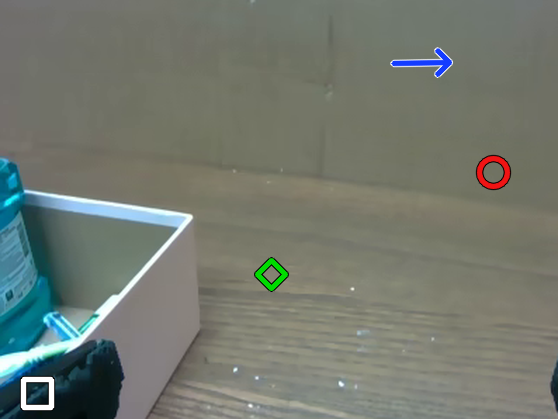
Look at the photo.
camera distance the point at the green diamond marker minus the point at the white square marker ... 36 centimeters.
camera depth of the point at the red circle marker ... 57 centimeters.
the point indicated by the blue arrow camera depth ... 53 centimeters.
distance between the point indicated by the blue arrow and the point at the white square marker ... 55 centimeters.
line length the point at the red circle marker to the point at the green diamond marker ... 33 centimeters.
